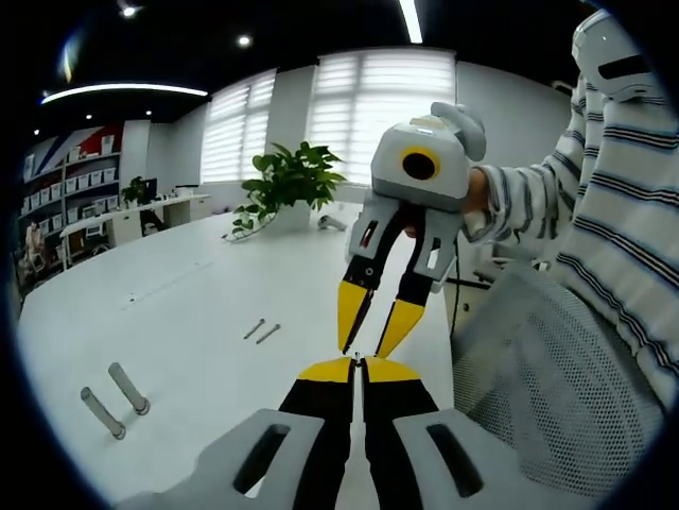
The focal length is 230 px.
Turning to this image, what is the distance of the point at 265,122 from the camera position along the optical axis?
2549mm

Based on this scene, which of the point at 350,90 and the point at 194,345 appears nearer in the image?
the point at 194,345

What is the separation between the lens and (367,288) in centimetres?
17.9

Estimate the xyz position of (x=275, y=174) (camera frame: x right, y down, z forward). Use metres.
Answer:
(-0.293, -0.313, 0.755)

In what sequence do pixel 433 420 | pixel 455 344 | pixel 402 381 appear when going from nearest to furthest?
pixel 433 420 < pixel 402 381 < pixel 455 344

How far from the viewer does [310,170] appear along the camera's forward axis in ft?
2.53

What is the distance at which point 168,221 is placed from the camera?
2.67m

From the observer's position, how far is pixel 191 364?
0.21 meters

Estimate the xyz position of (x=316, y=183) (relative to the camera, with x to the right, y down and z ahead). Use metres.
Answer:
(-0.141, -0.284, 0.800)

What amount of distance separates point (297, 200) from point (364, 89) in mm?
2146

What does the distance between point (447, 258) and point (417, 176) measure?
73 mm

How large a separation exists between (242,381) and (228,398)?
3.0 cm

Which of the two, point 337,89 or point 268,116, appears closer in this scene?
point 337,89

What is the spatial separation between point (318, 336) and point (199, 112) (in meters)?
4.87

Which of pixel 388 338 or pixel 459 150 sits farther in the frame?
pixel 388 338

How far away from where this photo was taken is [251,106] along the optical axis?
254.0cm

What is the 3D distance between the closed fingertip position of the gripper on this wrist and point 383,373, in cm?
2.9

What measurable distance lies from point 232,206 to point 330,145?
1830mm

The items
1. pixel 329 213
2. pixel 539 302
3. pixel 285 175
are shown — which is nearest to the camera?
pixel 539 302

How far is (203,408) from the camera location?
15.7cm

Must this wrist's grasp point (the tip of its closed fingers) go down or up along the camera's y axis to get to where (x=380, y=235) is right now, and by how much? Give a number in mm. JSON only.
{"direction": "up", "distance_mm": 78}

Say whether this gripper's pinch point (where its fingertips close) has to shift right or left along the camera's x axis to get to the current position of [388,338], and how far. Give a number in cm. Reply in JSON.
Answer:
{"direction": "right", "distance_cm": 2.4}

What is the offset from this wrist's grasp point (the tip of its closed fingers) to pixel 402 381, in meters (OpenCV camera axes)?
(0.016, -0.008, -0.035)

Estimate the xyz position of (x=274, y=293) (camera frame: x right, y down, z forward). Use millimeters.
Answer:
(-152, 66, 405)

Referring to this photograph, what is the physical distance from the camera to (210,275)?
44.0 cm

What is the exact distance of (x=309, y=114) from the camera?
229.1 cm

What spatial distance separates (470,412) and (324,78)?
3132 millimetres
